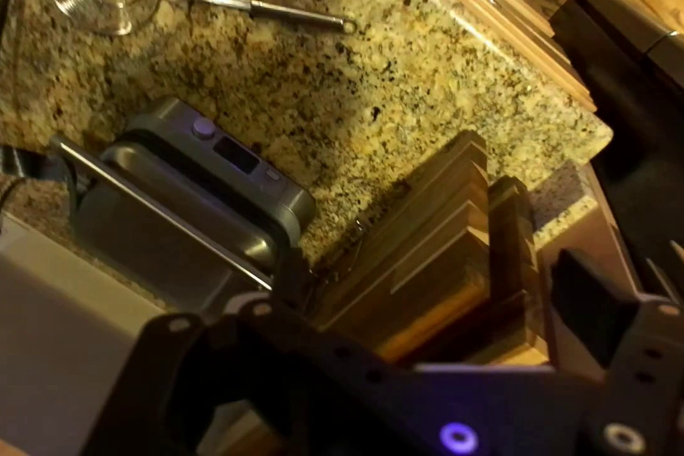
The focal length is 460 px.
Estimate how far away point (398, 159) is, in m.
0.670
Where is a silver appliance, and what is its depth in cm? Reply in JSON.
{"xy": [190, 214], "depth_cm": 62.2}
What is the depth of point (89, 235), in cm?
68.9
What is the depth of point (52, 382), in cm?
66.0
